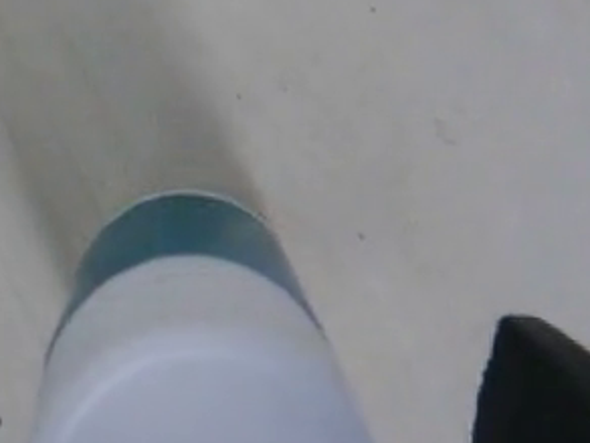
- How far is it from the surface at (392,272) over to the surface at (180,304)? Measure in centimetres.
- Going straight from the surface at (392,272) to the surface at (180,304) covers 7.8 cm.
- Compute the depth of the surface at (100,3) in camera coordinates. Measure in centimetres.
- From where the picture was taken, the surface at (100,3) is about 16.2 cm away.
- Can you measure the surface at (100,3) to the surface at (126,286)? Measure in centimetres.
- The distance of the surface at (100,3) from the surface at (126,286) is about 6.8 cm.
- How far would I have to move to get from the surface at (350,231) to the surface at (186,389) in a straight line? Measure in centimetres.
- The distance separating the surface at (350,231) and the surface at (186,389) is roughly 8.0 cm.
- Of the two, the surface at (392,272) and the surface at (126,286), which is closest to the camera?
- When the surface at (392,272) and the surface at (126,286) are compared by distance to the camera, the closer is the surface at (126,286).
